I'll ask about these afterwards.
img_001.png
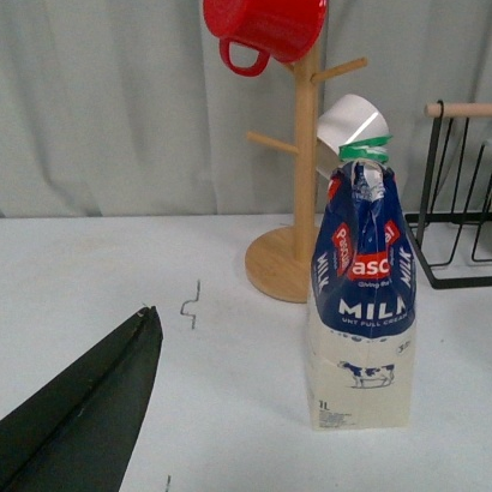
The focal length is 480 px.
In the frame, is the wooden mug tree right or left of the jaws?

left

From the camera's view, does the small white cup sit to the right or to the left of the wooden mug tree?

right

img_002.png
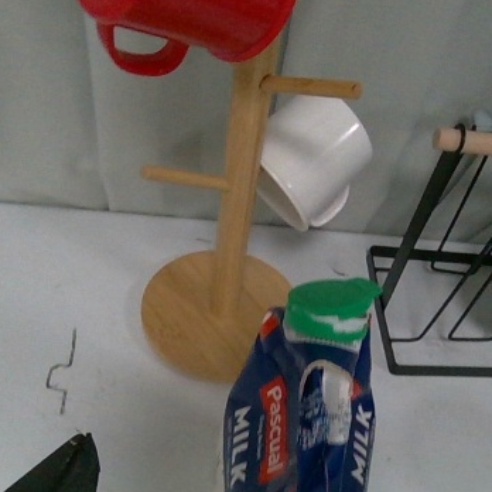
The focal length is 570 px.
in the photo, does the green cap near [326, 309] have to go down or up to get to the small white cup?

up

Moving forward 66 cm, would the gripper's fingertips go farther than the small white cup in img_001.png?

yes

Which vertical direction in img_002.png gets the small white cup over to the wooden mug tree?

down

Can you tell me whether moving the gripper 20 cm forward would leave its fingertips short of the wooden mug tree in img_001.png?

yes

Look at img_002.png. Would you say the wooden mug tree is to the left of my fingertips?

yes

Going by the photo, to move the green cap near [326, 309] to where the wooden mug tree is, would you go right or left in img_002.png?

left

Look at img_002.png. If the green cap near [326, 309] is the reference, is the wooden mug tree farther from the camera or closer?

farther

